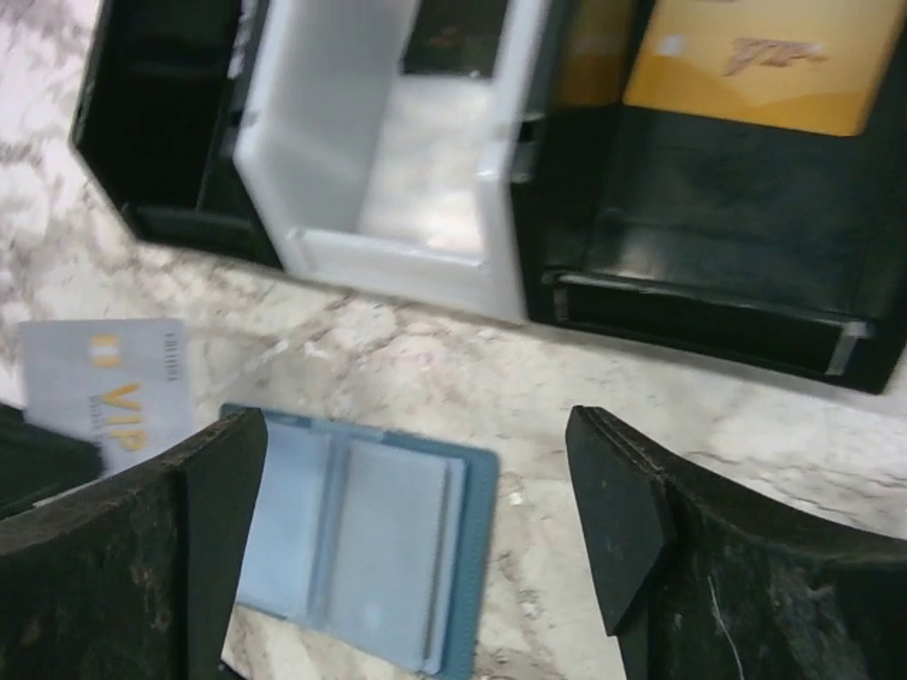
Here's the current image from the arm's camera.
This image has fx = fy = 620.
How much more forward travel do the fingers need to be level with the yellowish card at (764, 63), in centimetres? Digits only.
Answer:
15.0
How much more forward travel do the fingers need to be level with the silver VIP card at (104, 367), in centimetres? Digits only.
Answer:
4.9
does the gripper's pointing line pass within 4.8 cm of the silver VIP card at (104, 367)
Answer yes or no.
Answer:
no
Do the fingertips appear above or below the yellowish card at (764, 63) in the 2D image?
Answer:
below
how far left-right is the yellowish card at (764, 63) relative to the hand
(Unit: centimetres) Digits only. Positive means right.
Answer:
+13.1
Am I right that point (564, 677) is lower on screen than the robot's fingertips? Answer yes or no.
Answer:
yes
